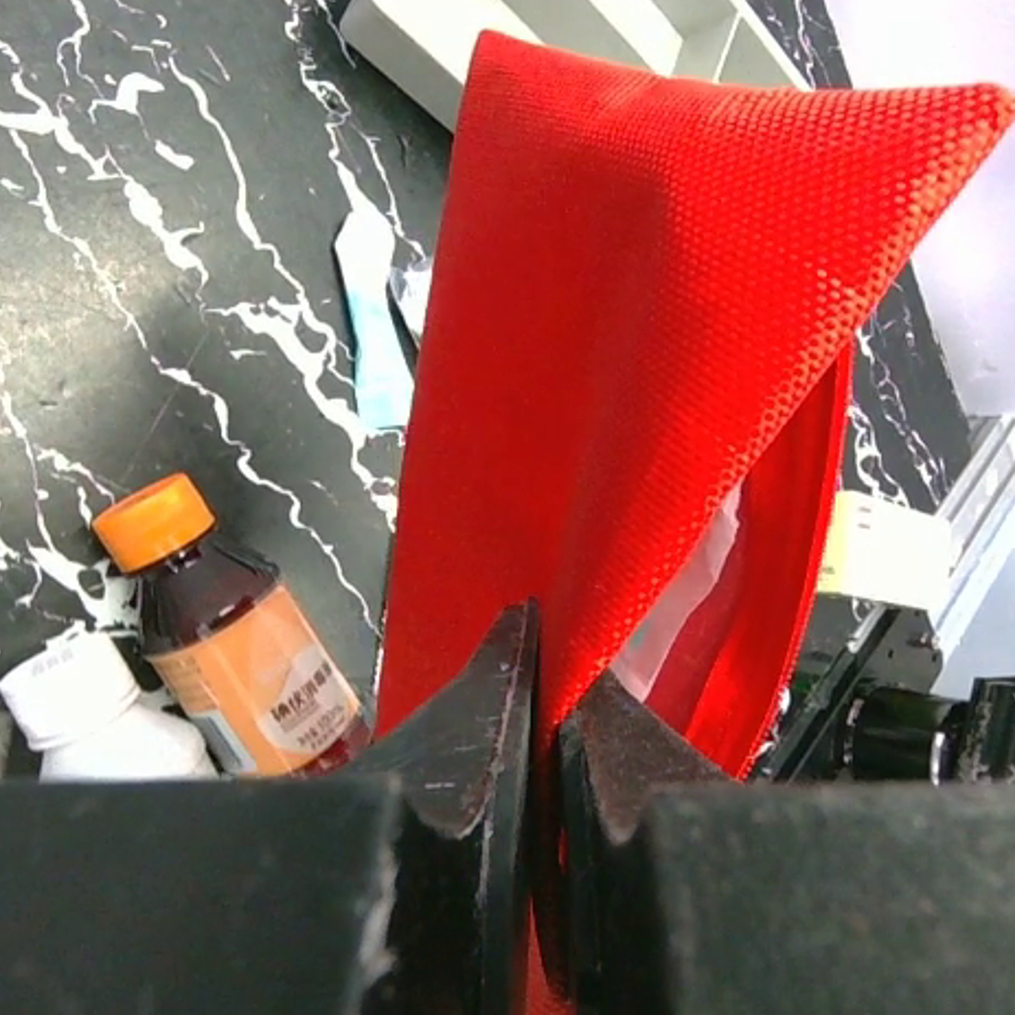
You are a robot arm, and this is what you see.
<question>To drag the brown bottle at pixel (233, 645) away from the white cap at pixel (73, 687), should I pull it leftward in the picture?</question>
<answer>No</answer>
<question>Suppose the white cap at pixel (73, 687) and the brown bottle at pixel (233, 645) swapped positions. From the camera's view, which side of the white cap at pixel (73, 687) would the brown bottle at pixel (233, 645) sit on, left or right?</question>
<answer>Left</answer>
